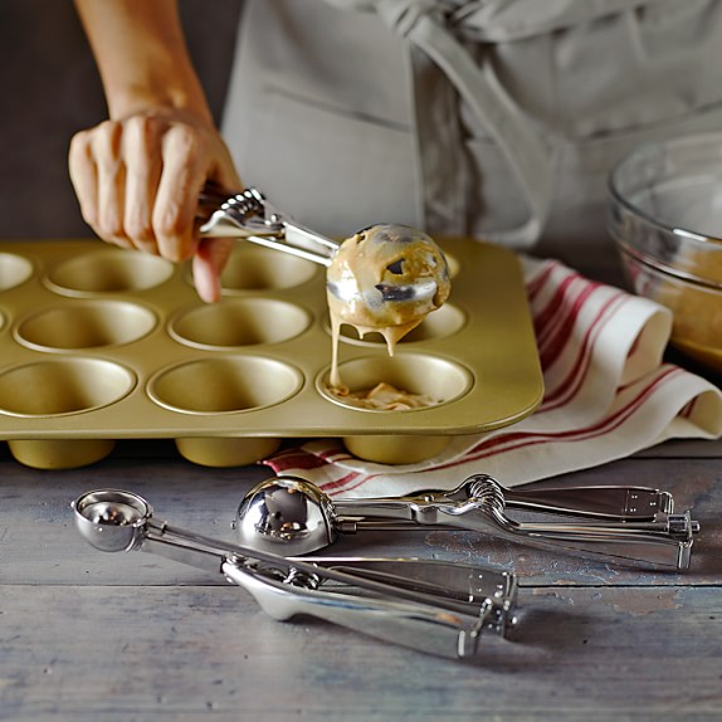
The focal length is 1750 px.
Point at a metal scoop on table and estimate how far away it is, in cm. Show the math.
Location: (481, 512)
Opposite edges: (239, 512), (696, 527)
Span in the image = √((696 − 239)² + (527 − 512)²) = 457 px
Real span ≈ 20.0 cm
Depth = focal length × real span / span in the image = 1750 × 20.0 / 457 = 76.6 cm
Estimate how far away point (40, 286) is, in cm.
97.2
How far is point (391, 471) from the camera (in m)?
0.82
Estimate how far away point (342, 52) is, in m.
1.05
